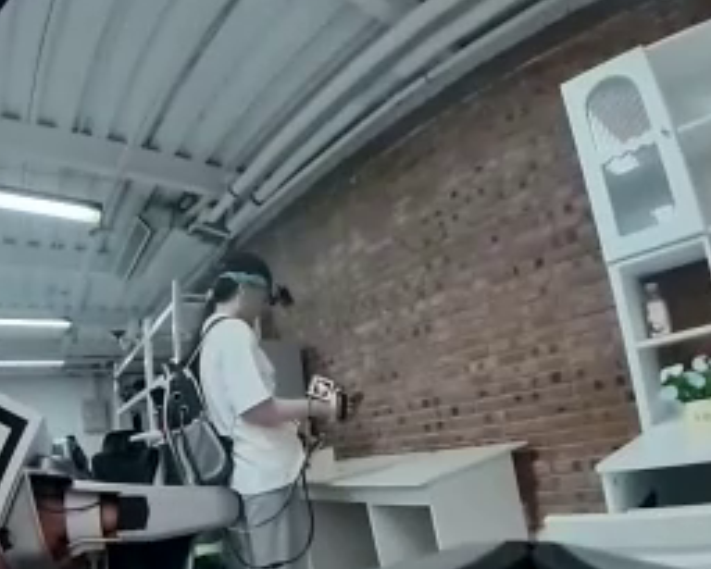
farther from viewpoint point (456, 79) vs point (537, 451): point (456, 79)
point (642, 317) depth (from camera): 1.04m
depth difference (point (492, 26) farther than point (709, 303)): 0.74m
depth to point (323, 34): 2.24m
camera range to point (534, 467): 1.46m
